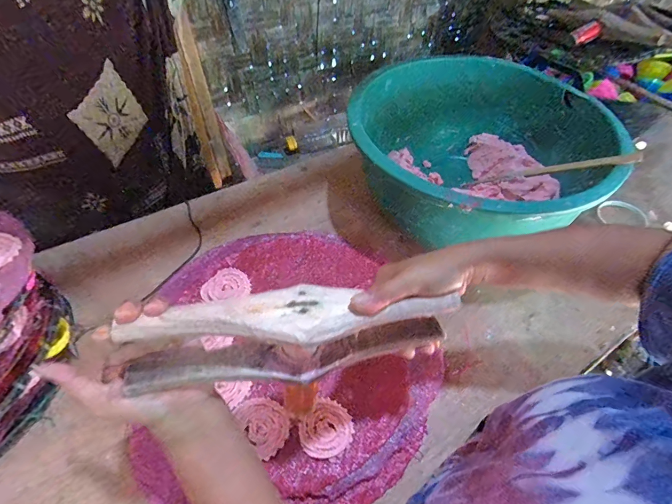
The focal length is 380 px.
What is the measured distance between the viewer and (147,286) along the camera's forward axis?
63.9 cm

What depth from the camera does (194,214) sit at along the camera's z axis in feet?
2.459

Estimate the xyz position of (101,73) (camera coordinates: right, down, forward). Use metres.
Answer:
(-0.343, -0.264, 0.588)

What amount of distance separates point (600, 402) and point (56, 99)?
75.6cm

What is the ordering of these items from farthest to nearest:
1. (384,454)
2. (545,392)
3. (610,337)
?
(610,337), (384,454), (545,392)

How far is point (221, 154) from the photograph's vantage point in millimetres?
849

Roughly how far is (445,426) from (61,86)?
71.7 centimetres

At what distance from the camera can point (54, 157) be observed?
2.070 ft

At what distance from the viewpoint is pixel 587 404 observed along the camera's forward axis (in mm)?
268

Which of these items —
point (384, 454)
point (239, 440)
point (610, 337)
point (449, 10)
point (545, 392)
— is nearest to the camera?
point (545, 392)

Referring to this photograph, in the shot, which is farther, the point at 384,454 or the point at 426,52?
the point at 426,52

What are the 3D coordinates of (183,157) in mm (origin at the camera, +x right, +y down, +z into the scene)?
(-281, -177, 730)

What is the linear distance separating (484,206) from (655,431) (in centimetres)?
31.5

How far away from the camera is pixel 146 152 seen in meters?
0.695

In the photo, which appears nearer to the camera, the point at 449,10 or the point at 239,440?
the point at 239,440

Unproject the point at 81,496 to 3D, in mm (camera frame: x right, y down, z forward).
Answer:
(-284, 276, 450)

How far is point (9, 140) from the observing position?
584mm

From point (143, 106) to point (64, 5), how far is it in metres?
0.153

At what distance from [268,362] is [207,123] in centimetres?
59.7

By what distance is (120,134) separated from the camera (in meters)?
0.657

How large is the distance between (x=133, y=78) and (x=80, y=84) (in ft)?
0.233

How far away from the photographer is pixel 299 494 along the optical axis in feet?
1.414

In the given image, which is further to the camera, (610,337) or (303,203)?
(303,203)
